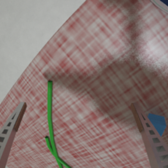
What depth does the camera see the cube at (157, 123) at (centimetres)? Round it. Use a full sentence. The distance between the lens and the cube at (157, 123) is 14 cm.
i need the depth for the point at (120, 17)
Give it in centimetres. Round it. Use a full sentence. Relative to the camera, the point at (120, 17) sits at a depth of 13 cm.
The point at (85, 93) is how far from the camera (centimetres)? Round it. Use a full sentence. Seen from the camera, the point at (85, 93) lies at a depth of 18 cm.
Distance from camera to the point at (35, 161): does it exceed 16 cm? Yes
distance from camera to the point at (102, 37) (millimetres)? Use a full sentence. The estimated depth of the point at (102, 37) from the camera is 148 mm.
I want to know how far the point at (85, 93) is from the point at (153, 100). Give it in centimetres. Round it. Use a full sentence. The point at (153, 100) lies at a distance from the point at (85, 93) of about 8 cm.
